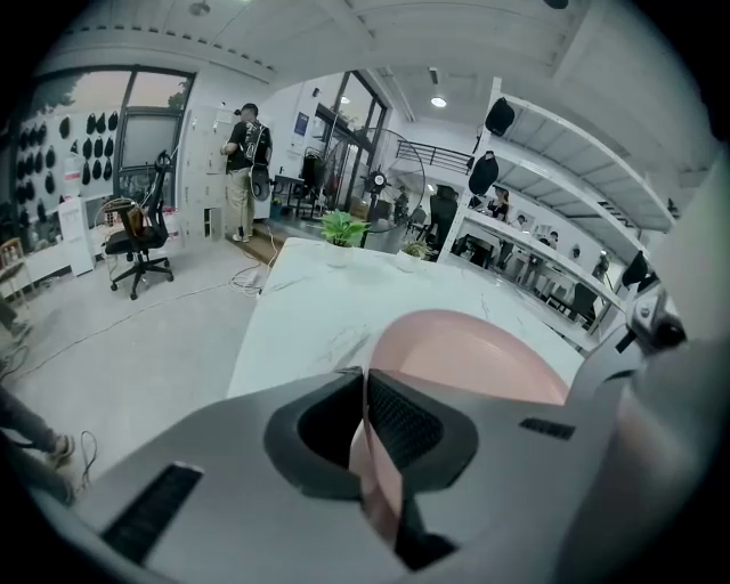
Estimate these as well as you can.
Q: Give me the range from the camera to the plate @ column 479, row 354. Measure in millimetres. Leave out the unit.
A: 188
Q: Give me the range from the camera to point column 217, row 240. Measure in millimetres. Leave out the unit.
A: 2038
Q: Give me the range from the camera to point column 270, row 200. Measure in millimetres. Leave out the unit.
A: 2581
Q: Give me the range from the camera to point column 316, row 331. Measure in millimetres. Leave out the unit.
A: 171
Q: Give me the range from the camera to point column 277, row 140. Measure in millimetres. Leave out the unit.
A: 2350
